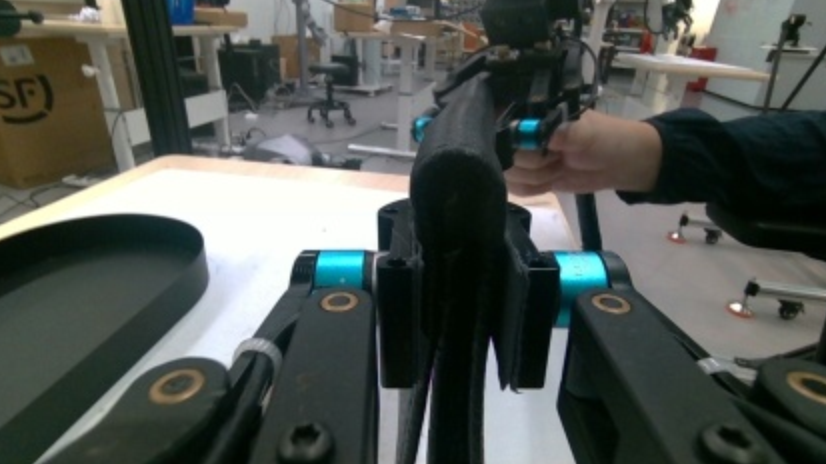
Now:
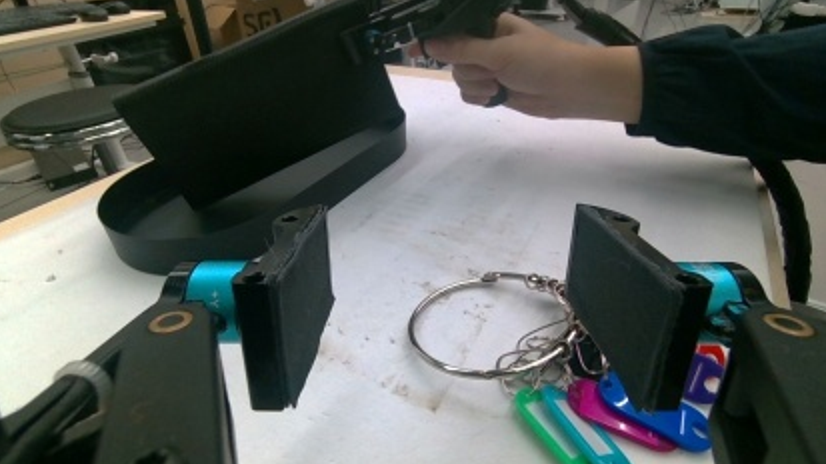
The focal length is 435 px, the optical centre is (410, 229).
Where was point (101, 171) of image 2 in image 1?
out of view
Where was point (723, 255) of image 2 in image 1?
hidden
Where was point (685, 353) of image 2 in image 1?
on the gripper
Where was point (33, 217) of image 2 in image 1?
out of view
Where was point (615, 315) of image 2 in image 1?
on the gripper
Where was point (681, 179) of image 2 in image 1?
hidden
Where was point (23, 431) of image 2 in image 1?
on the gripper
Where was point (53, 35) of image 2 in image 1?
out of view
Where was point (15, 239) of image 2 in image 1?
out of view
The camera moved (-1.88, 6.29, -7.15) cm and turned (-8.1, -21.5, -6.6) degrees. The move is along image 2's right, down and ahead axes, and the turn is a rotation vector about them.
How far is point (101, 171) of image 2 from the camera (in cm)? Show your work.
Same point in image 1: out of view, so can't triangulate
Depth ≈ 175.2 cm
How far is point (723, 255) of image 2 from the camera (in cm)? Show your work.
Same point in image 1: hidden, so can't triangulate
Depth ≈ 28.2 cm
